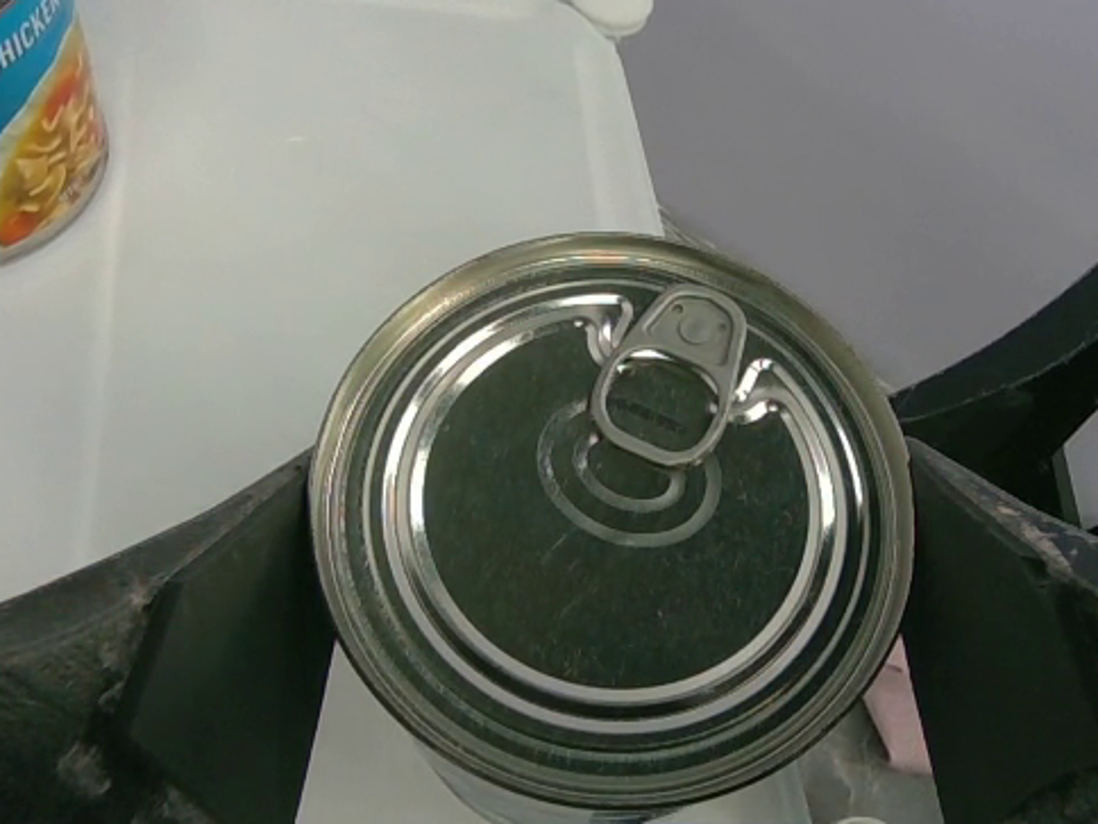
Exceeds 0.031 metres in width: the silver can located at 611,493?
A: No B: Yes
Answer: B: Yes
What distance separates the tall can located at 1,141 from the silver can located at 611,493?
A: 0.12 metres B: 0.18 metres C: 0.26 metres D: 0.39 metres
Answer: B: 0.18 metres
